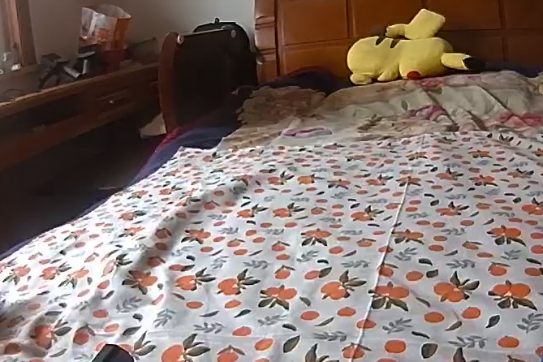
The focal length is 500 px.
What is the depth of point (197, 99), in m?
1.655
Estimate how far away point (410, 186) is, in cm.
92.6
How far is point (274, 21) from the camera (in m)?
2.125
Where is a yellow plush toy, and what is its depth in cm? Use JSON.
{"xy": [410, 49], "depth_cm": 184.4}
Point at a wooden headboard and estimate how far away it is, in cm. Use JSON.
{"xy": [523, 13], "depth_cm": 187.7}
